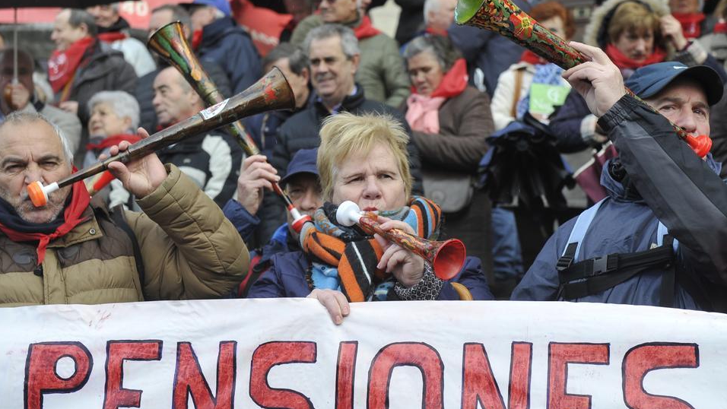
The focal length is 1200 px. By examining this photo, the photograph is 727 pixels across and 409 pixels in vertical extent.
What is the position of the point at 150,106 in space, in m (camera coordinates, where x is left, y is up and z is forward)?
(1.33, 0.62, 7.55)

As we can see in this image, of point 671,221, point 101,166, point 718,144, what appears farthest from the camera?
point 718,144

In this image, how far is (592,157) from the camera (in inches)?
267

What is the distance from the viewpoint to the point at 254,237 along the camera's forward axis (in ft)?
20.4

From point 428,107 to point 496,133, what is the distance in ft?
2.05

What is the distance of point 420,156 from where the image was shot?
21.8 feet

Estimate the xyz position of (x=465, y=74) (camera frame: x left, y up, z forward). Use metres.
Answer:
(-0.59, 0.76, 7.00)

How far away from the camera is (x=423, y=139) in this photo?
660cm

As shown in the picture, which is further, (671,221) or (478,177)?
(478,177)

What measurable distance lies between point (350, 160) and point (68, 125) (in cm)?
375

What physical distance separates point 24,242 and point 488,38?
180 inches

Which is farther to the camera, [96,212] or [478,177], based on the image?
[478,177]

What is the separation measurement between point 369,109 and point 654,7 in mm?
1744

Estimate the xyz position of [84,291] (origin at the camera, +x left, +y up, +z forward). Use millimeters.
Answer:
(933, -291, 4031)

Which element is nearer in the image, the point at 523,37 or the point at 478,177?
the point at 523,37

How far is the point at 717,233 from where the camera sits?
10.7 ft

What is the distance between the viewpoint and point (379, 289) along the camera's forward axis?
396cm

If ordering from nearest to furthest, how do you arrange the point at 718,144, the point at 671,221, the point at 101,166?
the point at 671,221, the point at 101,166, the point at 718,144

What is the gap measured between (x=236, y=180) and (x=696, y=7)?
3.69 metres

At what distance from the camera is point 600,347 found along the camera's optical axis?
3461 mm

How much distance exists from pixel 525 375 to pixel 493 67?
466cm

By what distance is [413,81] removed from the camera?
7.11 meters

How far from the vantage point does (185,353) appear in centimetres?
376
